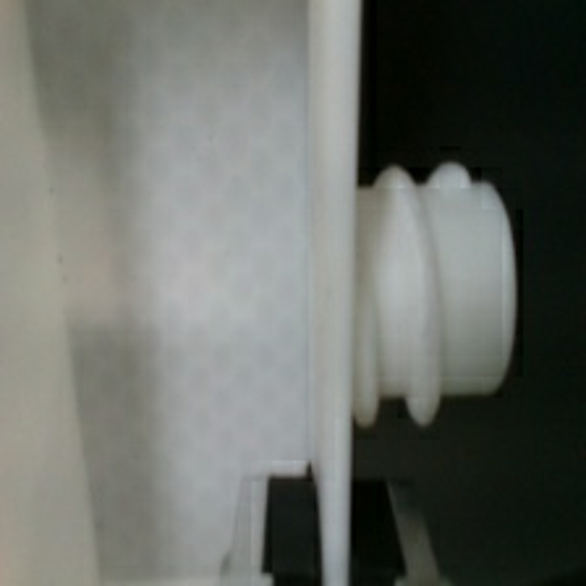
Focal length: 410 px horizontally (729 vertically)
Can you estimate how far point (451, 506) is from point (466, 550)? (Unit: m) 0.011 m.
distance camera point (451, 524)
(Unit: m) 0.120 m.
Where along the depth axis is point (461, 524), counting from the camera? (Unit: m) 0.121 m.
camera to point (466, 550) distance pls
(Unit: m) 0.122 m.
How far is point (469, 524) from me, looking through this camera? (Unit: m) 0.121 m.
